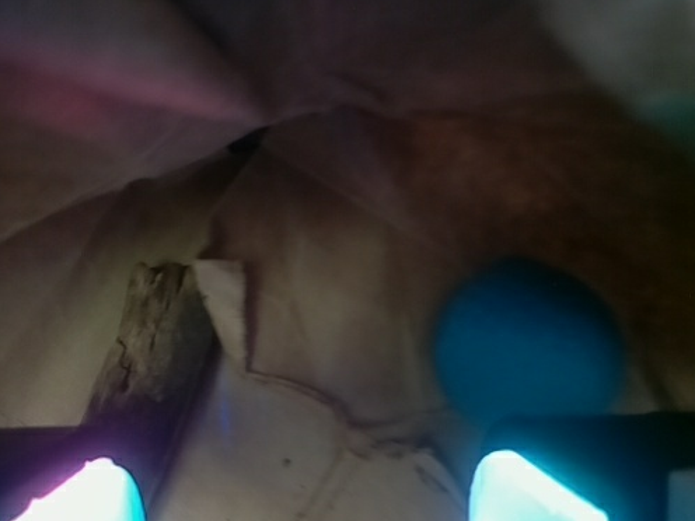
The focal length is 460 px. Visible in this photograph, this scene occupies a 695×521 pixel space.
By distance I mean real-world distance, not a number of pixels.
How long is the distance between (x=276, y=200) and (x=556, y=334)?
2.82 inches

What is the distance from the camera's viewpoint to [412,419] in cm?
11.8

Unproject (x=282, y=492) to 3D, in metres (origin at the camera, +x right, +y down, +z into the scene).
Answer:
(-0.016, 0.058, 0.111)

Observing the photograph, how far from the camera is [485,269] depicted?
0.403ft

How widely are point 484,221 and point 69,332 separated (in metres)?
0.11

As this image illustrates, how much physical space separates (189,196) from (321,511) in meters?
0.09

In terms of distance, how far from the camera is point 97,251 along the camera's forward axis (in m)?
0.11

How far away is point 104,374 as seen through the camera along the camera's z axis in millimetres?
100

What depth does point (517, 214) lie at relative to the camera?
4.70 inches

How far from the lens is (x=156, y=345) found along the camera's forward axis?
0.10m

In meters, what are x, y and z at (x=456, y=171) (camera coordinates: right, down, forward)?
(0.026, -0.022, 0.117)

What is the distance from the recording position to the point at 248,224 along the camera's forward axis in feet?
0.38

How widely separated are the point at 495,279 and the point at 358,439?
0.170 ft

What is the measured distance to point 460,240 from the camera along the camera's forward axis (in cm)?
12.2

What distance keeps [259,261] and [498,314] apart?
5.7 cm

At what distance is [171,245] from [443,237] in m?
0.07

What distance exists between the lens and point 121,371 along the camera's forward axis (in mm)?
99

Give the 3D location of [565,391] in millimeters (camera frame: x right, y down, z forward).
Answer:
(47, 28, 101)
